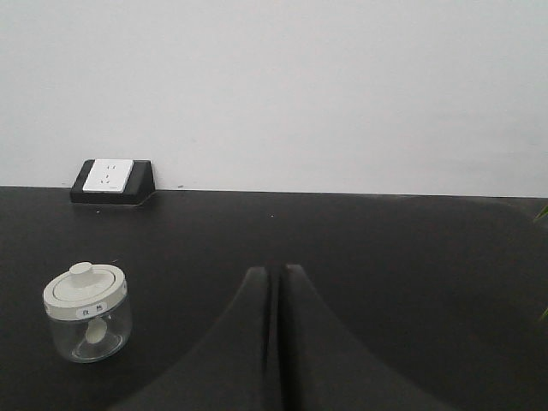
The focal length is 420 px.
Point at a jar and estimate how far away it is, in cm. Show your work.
Position in the image: (86, 301)
Edge pixels: (80, 263), (96, 360)
Span in pixels = sqrt((96 - 80)^2 + (360 - 263)^2) = 98 px
Real span ≈ 10.4 cm
Depth = focal length * real span / span in pixels = 420 * 10.4 / 98 = 44.6 cm
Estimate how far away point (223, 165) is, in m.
0.92
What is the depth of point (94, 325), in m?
0.43
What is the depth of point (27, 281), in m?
0.61
